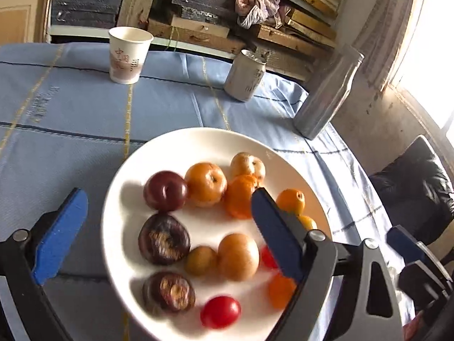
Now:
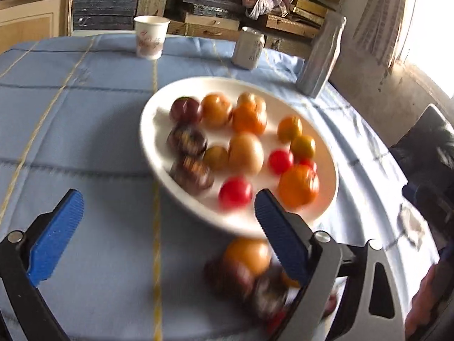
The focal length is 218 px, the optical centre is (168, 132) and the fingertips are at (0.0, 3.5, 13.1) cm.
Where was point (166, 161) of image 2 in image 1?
[136, 271]
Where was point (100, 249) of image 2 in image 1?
out of view
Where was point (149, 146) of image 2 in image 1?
[112, 254]
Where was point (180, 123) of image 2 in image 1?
[157, 215]
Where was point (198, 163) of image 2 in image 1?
[178, 285]
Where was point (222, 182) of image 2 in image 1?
[206, 298]
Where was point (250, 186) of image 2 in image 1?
[240, 302]
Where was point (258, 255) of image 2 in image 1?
out of view
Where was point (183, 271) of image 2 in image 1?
out of view
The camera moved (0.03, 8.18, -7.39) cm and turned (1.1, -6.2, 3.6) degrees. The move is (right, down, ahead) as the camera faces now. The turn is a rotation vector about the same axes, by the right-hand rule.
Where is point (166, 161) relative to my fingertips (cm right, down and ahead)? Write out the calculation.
In image 1: (136, 271)
Lens distortion: too large to triangulate
Depth ≈ 22.0 cm
Right of the camera = (x - centre x) × depth / focal length = (166 - 168) × 22.0 / 218 = -0.2 cm
Down from the camera = (y - centre y) × depth / focal length = (161 - 132) × 22.0 / 218 = 2.9 cm
Offset = (right, down, depth) - fingertips = (-0.2, 2.9, 22.0) - (0.0, 3.5, 13.1) = (-0.2, -0.6, 8.9) cm
If I closed now, would that point be between the fingertips? no
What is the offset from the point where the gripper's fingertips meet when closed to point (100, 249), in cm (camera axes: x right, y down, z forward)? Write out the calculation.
In image 1: out of view, so can't triangulate
Depth ≈ 15.9 cm
Right of the camera ≈ -5.8 cm
Down from the camera ≈ 9.9 cm
Offset = (right, down, depth) - fingertips = (-5.8, 9.9, 15.9) - (0.0, 3.5, 13.1) = (-5.8, 6.4, 2.8) cm
If I closed now, would that point be between the fingertips? no
